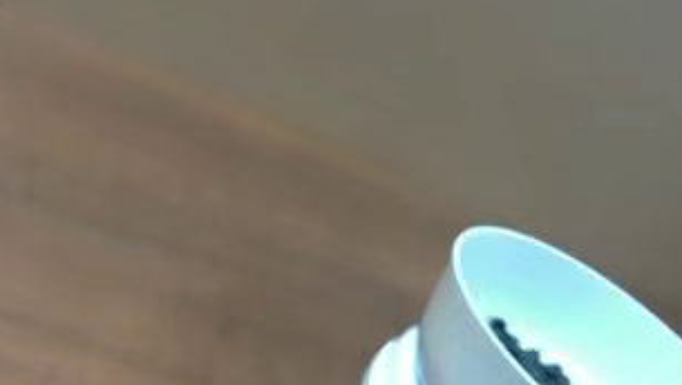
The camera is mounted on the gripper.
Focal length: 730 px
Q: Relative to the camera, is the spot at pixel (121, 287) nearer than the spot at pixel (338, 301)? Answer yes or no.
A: yes
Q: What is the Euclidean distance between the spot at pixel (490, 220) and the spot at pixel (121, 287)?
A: I get 0.426 meters.
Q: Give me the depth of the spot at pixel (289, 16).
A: Maybe 0.586 meters.
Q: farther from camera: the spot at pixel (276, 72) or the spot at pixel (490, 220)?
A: The spot at pixel (490, 220) is more distant.
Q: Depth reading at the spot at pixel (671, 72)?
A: Depth: 0.655 meters.
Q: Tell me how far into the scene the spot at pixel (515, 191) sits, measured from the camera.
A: Close to 0.701 meters.
